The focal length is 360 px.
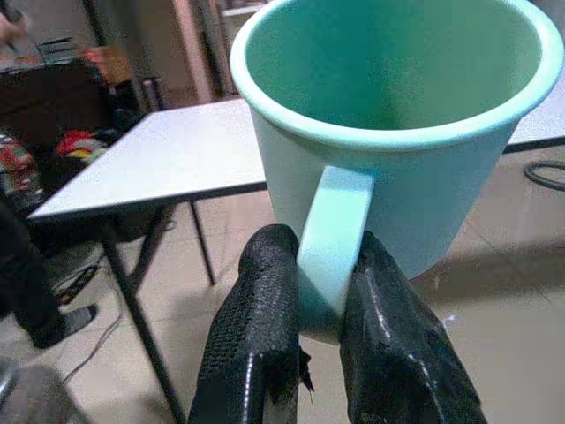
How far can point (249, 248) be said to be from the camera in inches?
3.25

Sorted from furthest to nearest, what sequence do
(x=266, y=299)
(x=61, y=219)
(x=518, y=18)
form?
(x=61, y=219) > (x=518, y=18) > (x=266, y=299)

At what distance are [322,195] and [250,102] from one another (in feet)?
0.096

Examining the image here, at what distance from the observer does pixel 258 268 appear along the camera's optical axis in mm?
73

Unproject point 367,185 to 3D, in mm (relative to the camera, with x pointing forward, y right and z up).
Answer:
(79, 18, 6)

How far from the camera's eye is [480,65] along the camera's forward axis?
107mm

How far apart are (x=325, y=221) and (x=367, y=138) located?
0.019 metres

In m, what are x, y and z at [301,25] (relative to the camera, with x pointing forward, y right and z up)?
(0.118, 0.006, 0.061)

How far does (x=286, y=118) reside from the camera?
0.255 feet

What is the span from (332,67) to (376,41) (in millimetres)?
18

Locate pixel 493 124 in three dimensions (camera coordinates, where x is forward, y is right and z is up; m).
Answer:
(0.072, 0.042, 0.017)

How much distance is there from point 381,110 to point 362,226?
91 millimetres

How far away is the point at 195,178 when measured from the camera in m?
0.564

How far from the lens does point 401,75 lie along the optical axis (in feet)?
0.440

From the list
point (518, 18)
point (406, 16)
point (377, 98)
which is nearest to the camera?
point (518, 18)

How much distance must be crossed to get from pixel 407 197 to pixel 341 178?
0.061 feet

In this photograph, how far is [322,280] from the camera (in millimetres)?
74

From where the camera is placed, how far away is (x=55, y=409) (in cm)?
60.3

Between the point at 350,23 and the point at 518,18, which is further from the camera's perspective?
the point at 350,23

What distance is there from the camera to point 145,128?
88.9 cm

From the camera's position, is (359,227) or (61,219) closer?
(359,227)

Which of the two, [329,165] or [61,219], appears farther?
[61,219]

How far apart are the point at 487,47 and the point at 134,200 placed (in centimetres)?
51.7
